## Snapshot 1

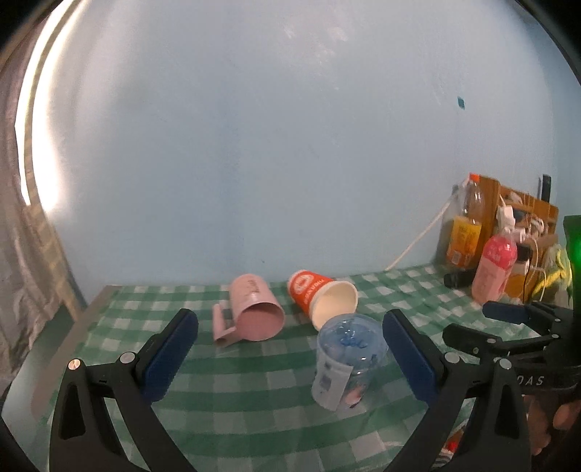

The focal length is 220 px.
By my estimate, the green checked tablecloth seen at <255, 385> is 23.2 cm from the camera.
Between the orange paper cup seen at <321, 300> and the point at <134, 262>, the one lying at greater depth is the point at <134, 262>.
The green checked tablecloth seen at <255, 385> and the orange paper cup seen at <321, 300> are 15.9 cm apart.
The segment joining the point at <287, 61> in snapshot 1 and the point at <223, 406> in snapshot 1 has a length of 54.6 cm.
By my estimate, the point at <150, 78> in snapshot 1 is 27.7 cm from the camera.
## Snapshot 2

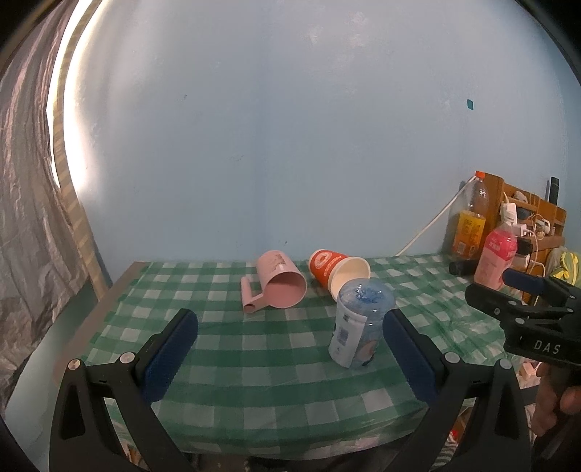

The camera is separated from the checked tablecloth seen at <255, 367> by 24.9 cm.
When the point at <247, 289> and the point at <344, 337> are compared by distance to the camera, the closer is the point at <344, 337>.
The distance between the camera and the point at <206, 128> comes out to 38.8 cm.
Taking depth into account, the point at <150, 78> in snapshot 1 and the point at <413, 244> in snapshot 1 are 69.7 cm apart.
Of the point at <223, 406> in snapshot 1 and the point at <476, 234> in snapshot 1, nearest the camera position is the point at <223, 406> in snapshot 1.
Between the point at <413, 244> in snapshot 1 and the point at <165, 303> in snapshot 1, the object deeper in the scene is the point at <413, 244> in snapshot 1.
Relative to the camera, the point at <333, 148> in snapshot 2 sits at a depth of 43.4 cm.
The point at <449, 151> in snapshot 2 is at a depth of 45.1 cm.
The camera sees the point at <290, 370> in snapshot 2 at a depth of 25.0 cm.
